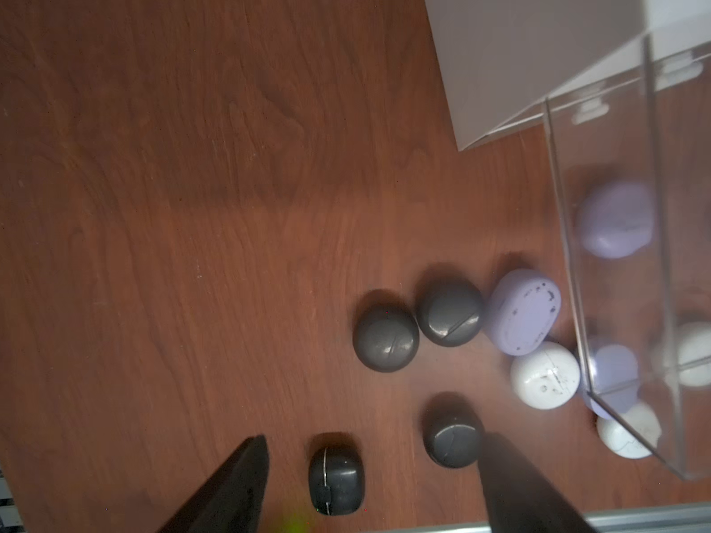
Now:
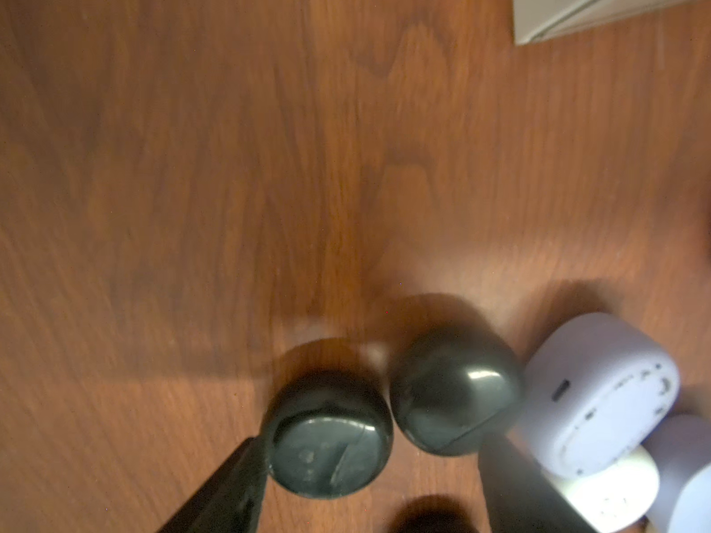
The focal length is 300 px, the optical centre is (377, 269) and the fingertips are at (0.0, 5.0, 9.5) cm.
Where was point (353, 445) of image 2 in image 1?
[398, 334]
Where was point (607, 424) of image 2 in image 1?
[526, 318]
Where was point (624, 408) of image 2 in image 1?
[532, 308]
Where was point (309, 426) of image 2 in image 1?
[375, 325]
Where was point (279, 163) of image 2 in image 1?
[362, 206]
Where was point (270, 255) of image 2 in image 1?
[357, 246]
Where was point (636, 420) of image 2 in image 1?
[541, 315]
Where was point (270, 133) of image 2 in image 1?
[359, 194]
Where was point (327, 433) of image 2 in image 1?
[384, 329]
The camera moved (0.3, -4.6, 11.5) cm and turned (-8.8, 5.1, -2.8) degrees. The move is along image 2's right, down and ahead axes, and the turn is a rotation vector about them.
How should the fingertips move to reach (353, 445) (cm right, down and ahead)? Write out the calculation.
Same point in image 1: (398, 334)
Lens distortion: small
With the camera's turn undone = (398, 334) rotated by (8.8, -5.1, 2.8) degrees = (369, 287)
Parallax in y = 287 − 445 = -158 px
Pixels from centre = 287 − 269 = 18 px
Depth = (focal length × move down − pixels from centre × move ahead) ÷ parallax = (300 × (-4.6) − 18 × 11.5) ÷ (-158) = (-1380 − 207) ÷ (-158) = -1587 ÷ (-158) = 10.0 cm
Right of the camera ≈ -0.8 cm
Down from the camera ≈ 5.4 cm
From the fingertips = (right, down, depth) − fingertips = (-0.8, 5.4, 10.0) − (0.0, 5.0, 9.5) = (-0.8, 0.4, 0.5) cm
Between the fingers? yes
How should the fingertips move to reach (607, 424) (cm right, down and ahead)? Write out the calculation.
Same point in image 1: (526, 318)
Lens distortion: small
With the camera's turn undone = (526, 318) rotated by (8.8, -5.1, 2.8) degrees = (491, 277)
Parallax in y = 277 − 424 = -147 px
Pixels from centre = 277 − 269 = 8 px
Depth = (focal length × move down − pixels from centre × move ahead) ÷ parallax = (300 × (-4.6) − 8 × 11.5) ÷ (-147) = (-1380 − 92) ÷ (-147) = -1472 ÷ (-147) = 10.0 cm
Right of the camera ≈ 7.7 cm
Down from the camera ≈ 4.8 cm
From the fingertips = (right, down, depth) − fingertips = (7.7, 4.8, 10.0) − (0.0, 5.0, 9.5) = (7.7, -0.2, 0.5) cm
Between the fingers? no
